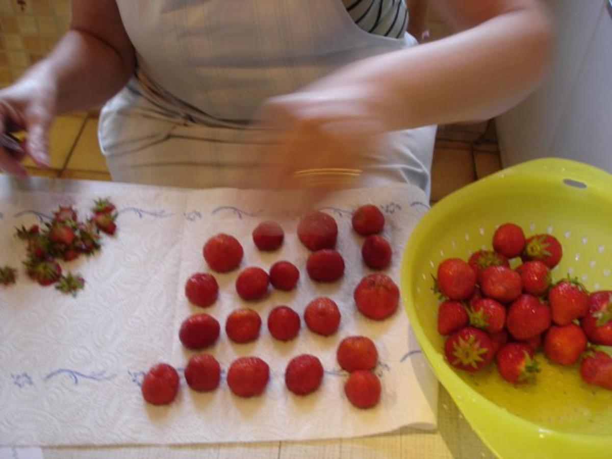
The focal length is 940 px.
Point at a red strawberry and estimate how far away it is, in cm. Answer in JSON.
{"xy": [468, 349], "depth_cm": 74.8}
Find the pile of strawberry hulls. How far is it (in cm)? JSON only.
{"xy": [64, 245], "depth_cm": 83.8}
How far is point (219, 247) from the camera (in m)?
0.819
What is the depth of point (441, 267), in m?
0.781
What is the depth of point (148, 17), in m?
0.844
